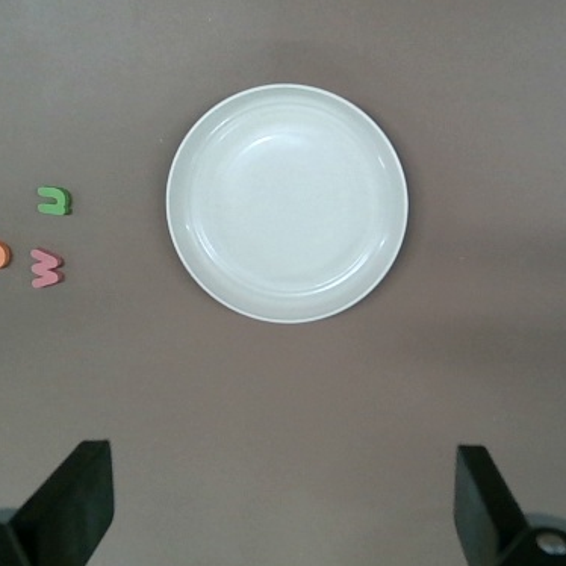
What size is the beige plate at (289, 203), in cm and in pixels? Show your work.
Real span ≈ 20.0 cm
Edge pixels: (165, 204), (409, 204)
Span in the image = 409 - 165 = 244 px
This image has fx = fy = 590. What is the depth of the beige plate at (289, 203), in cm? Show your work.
Distance = focal length × real span / span in the image = 590 × 20.0 / 244 = 48.4 cm
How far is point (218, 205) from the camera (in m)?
0.502
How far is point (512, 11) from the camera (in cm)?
46.5
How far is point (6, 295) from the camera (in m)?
0.532
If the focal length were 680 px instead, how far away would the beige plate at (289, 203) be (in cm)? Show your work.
Distance = focal length × real span / span in the image = 680 × 20.0 / 244 = 55.7 cm
